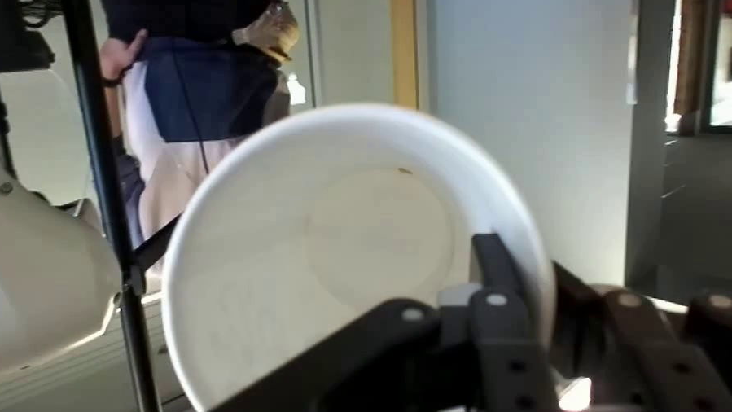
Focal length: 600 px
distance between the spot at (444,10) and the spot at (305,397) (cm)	387
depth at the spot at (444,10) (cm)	372
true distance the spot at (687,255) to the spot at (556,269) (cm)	434
